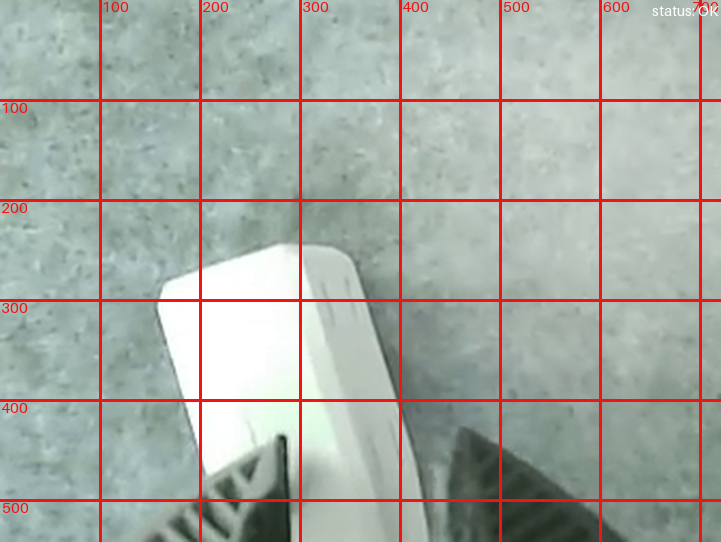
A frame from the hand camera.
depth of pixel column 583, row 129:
15.0 cm
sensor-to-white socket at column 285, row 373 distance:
13.1 cm
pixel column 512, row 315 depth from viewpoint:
14.9 cm
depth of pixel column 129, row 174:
15.5 cm
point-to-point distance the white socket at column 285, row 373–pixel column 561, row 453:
4.6 cm
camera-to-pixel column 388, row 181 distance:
15.2 cm
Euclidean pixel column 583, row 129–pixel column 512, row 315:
3.1 cm
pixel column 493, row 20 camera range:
15.2 cm
